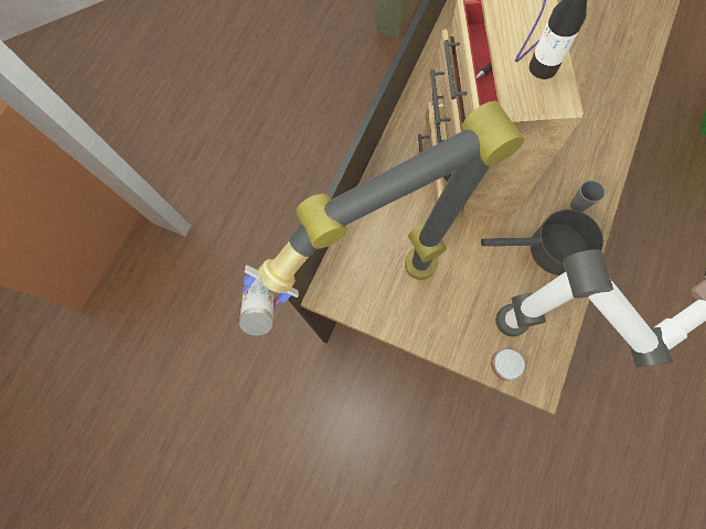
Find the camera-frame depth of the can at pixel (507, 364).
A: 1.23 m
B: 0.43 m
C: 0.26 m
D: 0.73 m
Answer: A
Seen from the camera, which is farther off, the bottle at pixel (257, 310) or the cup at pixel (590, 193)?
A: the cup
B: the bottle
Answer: A
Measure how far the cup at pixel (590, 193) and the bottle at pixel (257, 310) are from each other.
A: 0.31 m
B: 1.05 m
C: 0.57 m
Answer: B
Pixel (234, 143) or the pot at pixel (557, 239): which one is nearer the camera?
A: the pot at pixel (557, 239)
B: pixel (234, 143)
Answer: A
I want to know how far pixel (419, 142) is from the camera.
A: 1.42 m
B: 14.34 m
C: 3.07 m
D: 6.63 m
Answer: A
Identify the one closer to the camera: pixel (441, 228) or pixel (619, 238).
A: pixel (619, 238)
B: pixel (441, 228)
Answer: B
